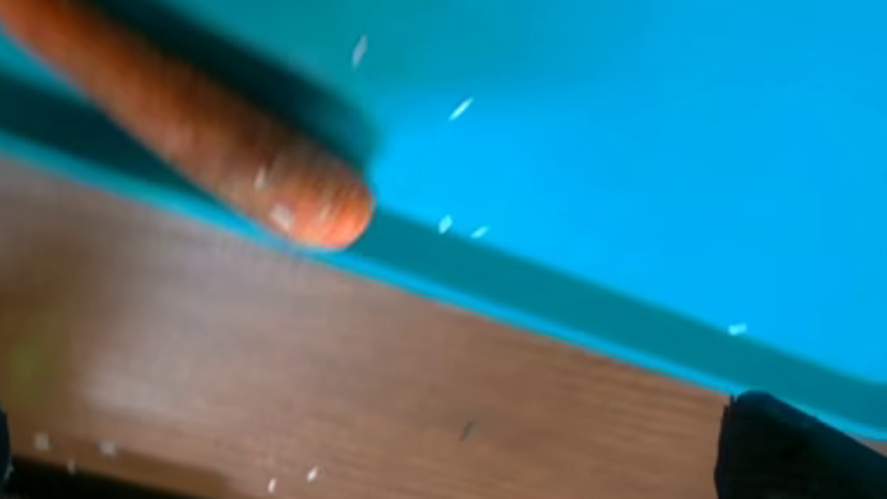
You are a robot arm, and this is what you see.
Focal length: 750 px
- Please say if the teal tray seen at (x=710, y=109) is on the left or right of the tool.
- right
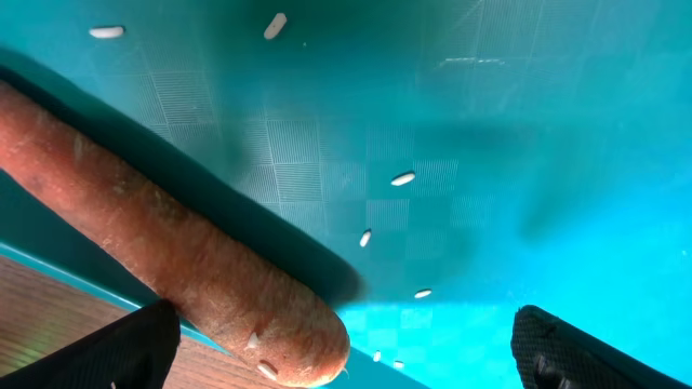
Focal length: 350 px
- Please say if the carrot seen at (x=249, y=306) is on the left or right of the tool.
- left
